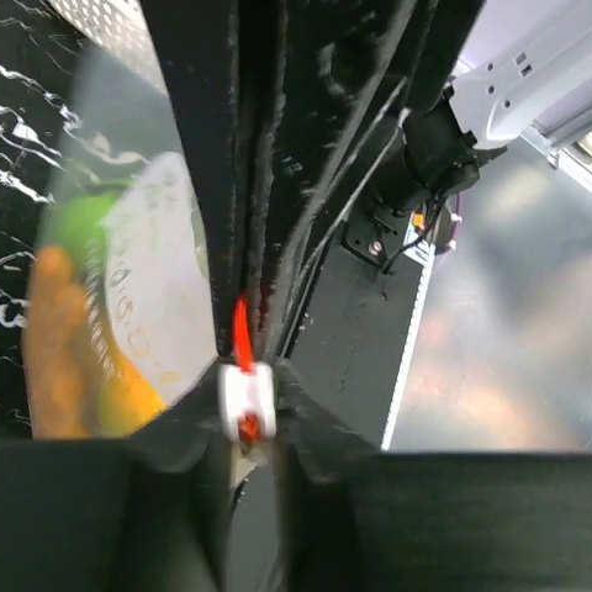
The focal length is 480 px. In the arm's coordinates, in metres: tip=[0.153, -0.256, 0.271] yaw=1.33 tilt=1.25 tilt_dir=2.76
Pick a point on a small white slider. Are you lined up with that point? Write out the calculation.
Small white slider: pixel (246, 401)
Where the gripper would land if it went straight down: (122, 430)
Gap right in the image: about -0.018 m, ignoring height (the point only appears right of the landing spot because of the viewpoint)
Gap up in the image: about -0.018 m, ignoring height (the point only appears above the landing spot because of the viewpoint)
Image right, in the arm's axes = (cos(yaw), sin(yaw)) = (cos(1.33), sin(1.33)) = (0.238, 0.971)
Image up, in the arm's axes = (-sin(yaw), cos(yaw)) = (-0.971, 0.238)
Move = gap right * image right + gap up * image up = -0.018 * (0.238, 0.971) + (-0.018) * (-0.971, 0.238) = (0.013, -0.022) m
Goal = tip + move = (0.153, -0.256) + (0.013, -0.022) = (0.166, -0.278) m
Distance to move = sqrt(0.013^2 + (-0.022)^2) = 0.026 m
Lined up (within 0.02 m)? 0.026 >= 0.02, so no
